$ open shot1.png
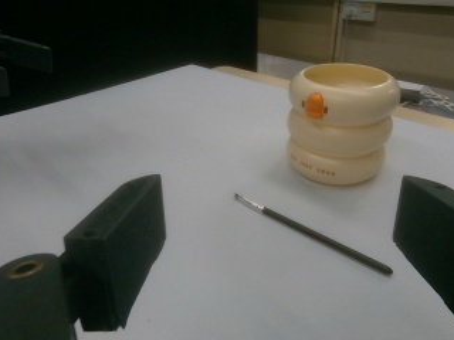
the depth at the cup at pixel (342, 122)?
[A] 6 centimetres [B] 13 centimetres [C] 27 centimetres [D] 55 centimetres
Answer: [C] 27 centimetres
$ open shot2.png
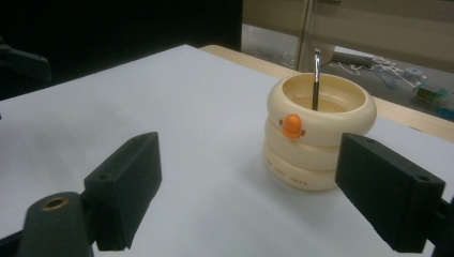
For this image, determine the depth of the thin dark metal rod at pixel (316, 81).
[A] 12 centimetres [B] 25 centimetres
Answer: [B] 25 centimetres
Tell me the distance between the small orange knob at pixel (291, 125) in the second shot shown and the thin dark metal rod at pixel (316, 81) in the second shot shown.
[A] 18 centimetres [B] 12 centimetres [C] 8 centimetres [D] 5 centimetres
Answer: [C] 8 centimetres
